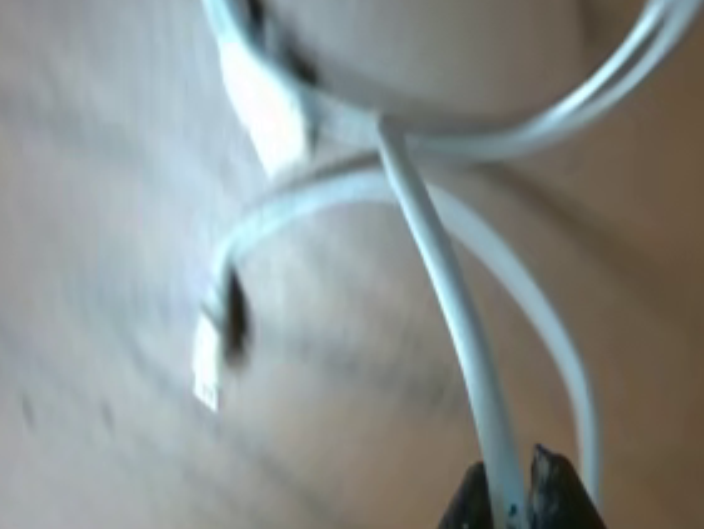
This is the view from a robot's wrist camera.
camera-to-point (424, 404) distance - 22.0 cm
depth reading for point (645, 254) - 18.3 cm
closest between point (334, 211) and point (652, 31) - Point (652, 31)
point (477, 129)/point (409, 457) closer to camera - Point (477, 129)
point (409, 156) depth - 18.8 cm
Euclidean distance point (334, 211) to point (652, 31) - 8.5 cm
